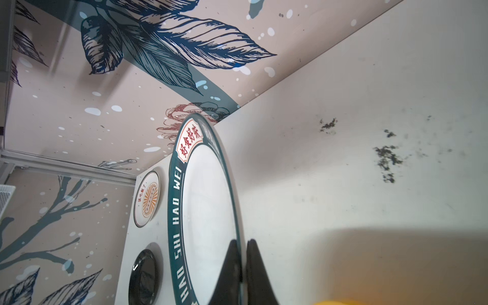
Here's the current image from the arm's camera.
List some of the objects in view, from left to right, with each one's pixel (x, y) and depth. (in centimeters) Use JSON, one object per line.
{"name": "black bowl", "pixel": [143, 283], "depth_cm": 46.7}
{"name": "small white plate", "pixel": [146, 201], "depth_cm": 61.6}

